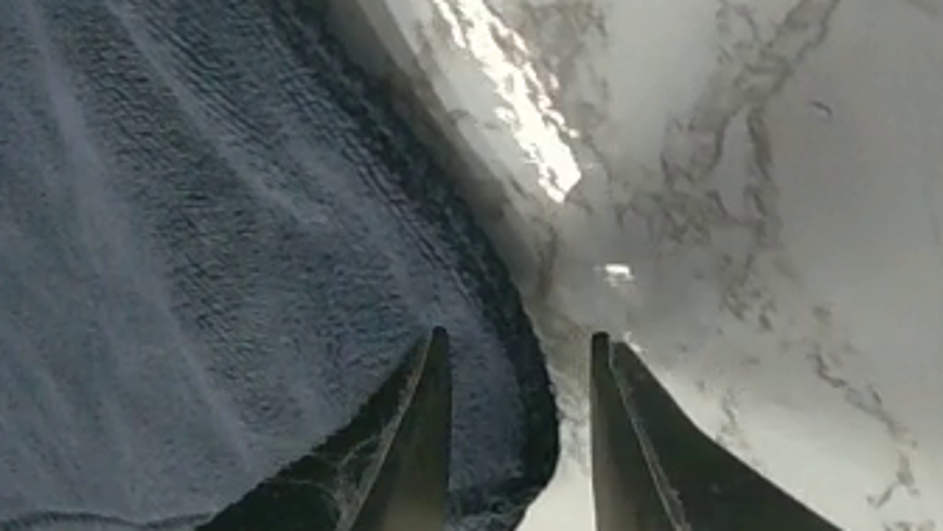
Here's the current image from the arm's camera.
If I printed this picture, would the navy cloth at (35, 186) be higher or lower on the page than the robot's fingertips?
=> higher
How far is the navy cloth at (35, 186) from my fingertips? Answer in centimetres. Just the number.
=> 11.1
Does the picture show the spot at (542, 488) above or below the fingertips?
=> below
